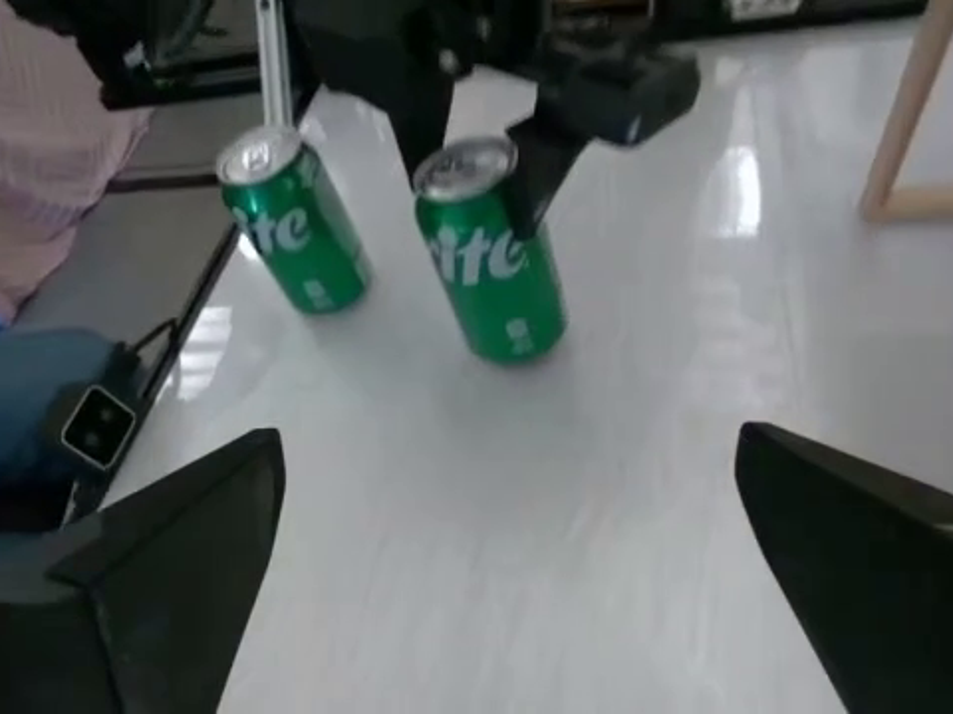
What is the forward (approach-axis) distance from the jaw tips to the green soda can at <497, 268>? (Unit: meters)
roughly 0.229m
